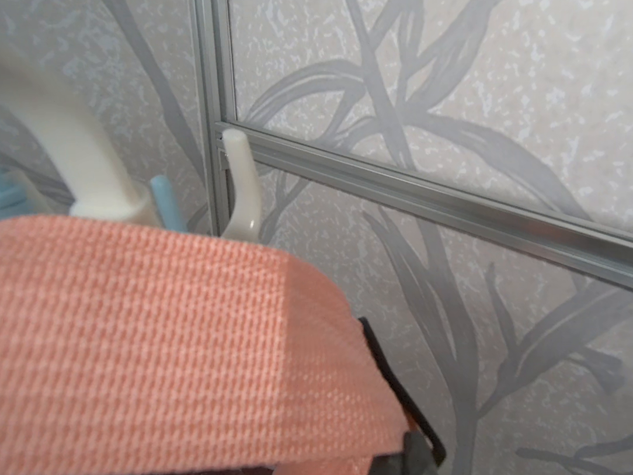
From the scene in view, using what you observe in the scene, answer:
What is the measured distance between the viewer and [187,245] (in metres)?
0.08

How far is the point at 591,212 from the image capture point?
29.1cm

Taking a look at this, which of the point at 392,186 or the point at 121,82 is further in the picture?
the point at 121,82

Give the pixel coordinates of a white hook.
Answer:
[239, 184]

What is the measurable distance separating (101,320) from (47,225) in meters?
0.02

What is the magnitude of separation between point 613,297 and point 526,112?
0.17 m

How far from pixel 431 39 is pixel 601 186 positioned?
0.19 meters

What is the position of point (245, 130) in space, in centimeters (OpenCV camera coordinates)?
(-8.2, -12.5, 51.5)

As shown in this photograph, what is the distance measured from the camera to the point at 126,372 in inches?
2.74

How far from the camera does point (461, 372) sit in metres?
0.43

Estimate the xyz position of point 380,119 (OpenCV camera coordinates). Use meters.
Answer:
(0.069, -0.116, 0.405)

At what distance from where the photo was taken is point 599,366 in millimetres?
324

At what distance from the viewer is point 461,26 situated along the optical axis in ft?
1.05

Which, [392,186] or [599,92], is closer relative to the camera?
[599,92]

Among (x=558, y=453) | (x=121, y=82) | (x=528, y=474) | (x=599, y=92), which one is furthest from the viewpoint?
(x=121, y=82)

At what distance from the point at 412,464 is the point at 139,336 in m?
0.06

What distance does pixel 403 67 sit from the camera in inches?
14.53

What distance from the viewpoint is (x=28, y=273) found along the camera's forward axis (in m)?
0.07
